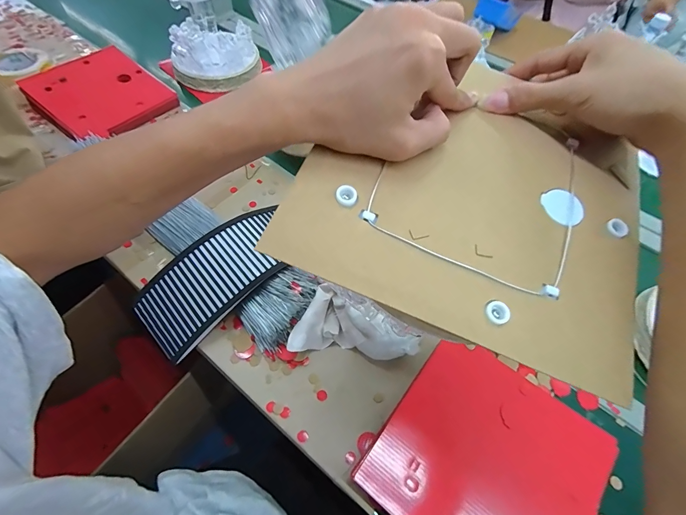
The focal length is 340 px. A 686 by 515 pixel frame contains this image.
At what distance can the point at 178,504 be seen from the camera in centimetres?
45.8

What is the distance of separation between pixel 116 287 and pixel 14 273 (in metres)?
0.746

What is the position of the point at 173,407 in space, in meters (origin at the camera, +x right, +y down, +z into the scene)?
(-0.367, 0.325, 0.737)

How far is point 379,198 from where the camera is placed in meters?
0.210

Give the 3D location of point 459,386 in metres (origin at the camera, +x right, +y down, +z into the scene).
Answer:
(0.146, 0.163, 0.427)

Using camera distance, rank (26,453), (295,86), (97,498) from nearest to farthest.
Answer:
1. (295,86)
2. (26,453)
3. (97,498)

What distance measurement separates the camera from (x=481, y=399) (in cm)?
41.8

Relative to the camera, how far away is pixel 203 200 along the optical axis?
61.8 cm

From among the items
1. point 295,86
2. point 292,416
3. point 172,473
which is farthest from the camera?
point 172,473

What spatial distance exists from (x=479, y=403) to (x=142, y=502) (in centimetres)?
37.5

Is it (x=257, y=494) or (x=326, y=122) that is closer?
(x=326, y=122)

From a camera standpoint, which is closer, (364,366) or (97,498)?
(97,498)

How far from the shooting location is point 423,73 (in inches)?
7.19

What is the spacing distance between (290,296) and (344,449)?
21.3cm

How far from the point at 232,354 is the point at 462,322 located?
0.388m

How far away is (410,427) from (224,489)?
28.7cm

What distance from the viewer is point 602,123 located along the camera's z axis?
0.221 m

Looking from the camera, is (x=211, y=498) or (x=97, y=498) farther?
(x=211, y=498)

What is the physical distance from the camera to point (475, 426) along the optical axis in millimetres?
407

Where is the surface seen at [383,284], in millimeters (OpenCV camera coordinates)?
(23, 15, 188)

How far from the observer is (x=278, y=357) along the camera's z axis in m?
0.483

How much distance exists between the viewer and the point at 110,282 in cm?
84.9

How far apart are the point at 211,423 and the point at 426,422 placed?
65.0cm
